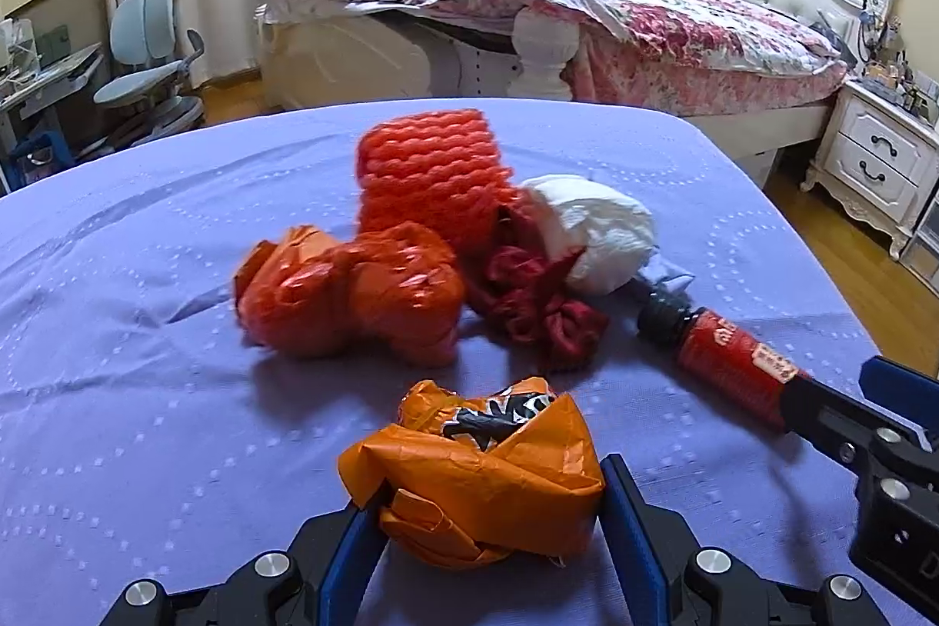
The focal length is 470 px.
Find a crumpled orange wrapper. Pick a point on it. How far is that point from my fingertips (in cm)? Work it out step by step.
Where the fingertips would meet: pixel (491, 479), depth ≈ 13.1 cm
Crumpled orange wrapper: pixel (482, 477), depth ≈ 9.6 cm
Forward = object depth - fingertip depth = 9.6 - 13.1 = -3.5 cm
Right of the fingertips ≈ -0.2 cm
Down from the fingertips ≈ -1.0 cm
Straight-line distance = √(forward² + right² + down²) = √((-3.5)² + (-0.2)² + (-1.0)²) = 3.6 cm
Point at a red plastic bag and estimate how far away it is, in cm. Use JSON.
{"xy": [351, 300], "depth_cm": 13.9}
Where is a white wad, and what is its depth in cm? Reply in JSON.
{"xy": [597, 238], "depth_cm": 15.6}
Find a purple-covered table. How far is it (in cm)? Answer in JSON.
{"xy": [105, 338], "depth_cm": 16.1}
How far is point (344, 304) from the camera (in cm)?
14.2
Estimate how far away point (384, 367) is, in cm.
16.2
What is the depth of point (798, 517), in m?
0.126
